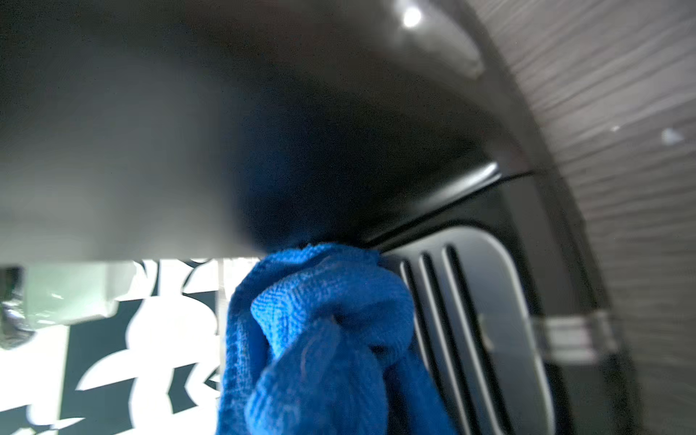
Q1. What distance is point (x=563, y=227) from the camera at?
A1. Roughly 66 mm

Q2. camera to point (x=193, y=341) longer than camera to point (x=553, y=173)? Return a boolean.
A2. True

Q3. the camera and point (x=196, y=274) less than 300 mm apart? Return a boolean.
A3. False

